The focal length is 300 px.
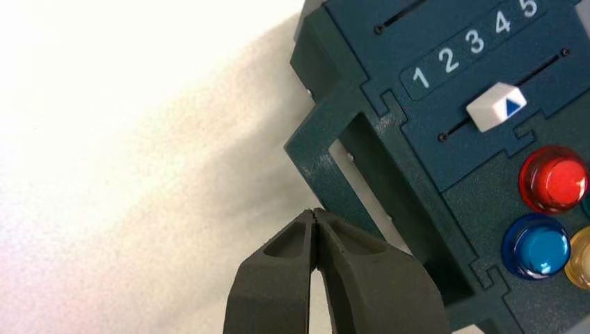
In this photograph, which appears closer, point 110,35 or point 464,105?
point 464,105

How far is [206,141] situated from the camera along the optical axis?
0.218m

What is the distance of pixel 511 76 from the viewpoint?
147mm

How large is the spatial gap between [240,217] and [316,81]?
11.4cm

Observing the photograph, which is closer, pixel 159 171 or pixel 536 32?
pixel 536 32

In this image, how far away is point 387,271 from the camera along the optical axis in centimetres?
7.8

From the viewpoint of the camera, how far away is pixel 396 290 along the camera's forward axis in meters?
0.071

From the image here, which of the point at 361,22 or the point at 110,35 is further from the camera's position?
the point at 110,35

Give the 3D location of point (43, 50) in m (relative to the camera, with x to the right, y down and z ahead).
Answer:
(-0.173, -0.081, 0.206)

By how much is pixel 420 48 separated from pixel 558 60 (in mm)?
71

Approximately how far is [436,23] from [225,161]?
15.5cm

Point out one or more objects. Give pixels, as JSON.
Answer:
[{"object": "handle", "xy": [351, 177]}]

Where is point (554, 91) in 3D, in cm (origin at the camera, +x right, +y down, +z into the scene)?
(13.0, -3.8, 14.9)

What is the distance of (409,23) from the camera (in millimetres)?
142

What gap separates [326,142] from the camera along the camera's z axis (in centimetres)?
14.1

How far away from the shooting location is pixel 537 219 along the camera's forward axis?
5.90 inches

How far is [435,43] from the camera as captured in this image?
14.4 centimetres
